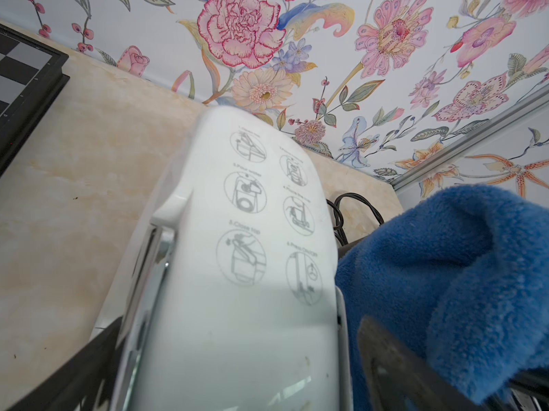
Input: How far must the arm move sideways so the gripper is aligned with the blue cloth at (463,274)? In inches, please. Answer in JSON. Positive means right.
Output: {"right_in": 3.7}
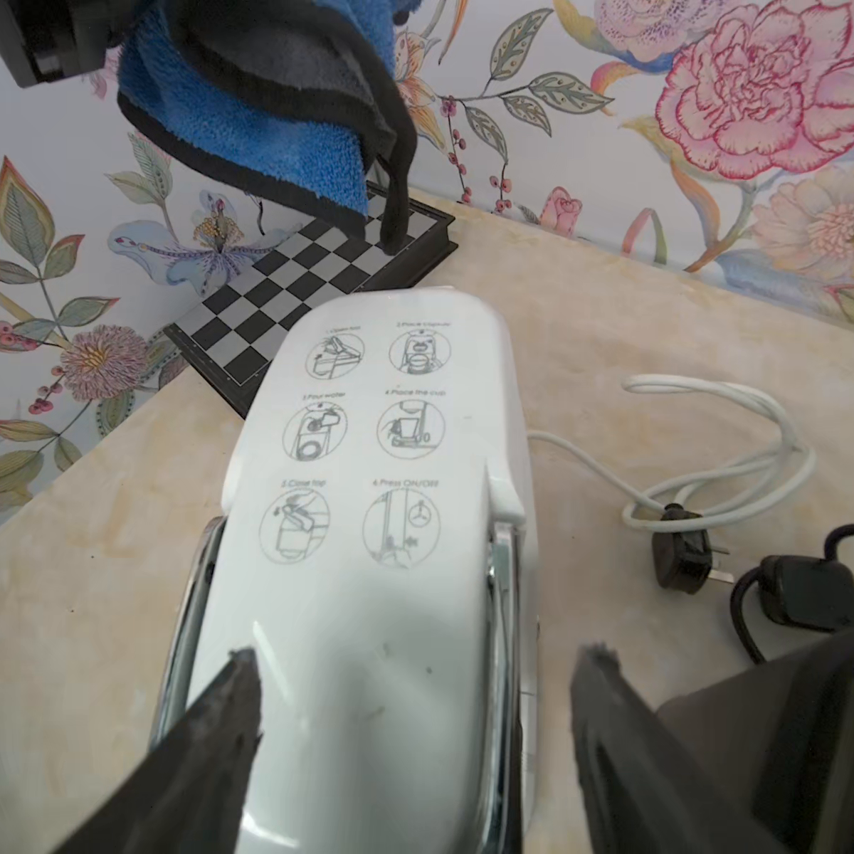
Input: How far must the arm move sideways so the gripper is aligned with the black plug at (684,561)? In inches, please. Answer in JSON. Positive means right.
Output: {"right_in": 6.8}
